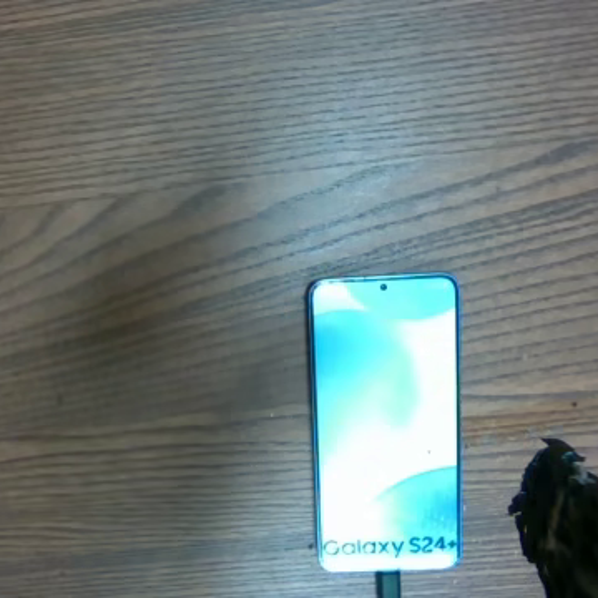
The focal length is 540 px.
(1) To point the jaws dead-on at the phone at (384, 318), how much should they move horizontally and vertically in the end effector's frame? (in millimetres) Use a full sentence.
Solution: Aligning the claw with the phone at (384, 318) in the gripper's own frame takes 77 millimetres right and 55 millimetres down.
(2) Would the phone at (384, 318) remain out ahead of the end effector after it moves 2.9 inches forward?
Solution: yes
